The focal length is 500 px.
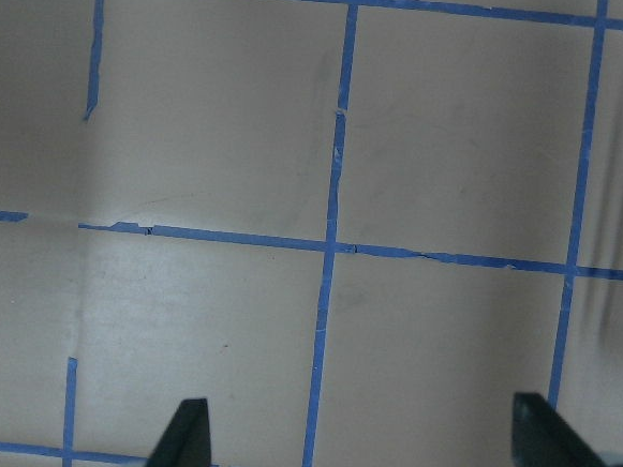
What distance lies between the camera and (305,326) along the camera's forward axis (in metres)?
0.496

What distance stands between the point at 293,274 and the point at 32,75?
1.048ft

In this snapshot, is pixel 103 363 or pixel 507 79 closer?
pixel 507 79

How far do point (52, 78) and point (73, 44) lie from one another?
3.9 cm

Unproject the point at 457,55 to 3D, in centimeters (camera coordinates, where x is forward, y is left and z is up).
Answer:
(47.2, -13.9, 17.1)

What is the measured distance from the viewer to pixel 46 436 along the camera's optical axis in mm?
514

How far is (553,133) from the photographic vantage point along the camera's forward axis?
1.556 feet

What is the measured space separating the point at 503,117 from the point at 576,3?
0.415 feet

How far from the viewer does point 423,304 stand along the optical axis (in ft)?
1.611

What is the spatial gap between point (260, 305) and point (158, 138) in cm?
19.1

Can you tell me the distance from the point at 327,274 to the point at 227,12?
271mm

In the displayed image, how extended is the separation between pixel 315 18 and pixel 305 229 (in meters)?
0.203

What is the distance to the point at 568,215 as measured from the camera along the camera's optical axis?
48.0cm

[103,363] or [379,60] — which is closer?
[379,60]

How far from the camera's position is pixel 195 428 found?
132 mm

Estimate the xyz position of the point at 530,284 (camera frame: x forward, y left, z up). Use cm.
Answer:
(48.6, -21.4, -5.0)

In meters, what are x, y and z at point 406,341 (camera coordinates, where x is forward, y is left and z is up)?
(0.494, -0.095, -0.107)

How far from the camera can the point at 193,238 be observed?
1.619ft

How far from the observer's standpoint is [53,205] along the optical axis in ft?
1.626

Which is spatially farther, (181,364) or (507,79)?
(181,364)

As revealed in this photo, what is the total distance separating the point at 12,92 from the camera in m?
0.489
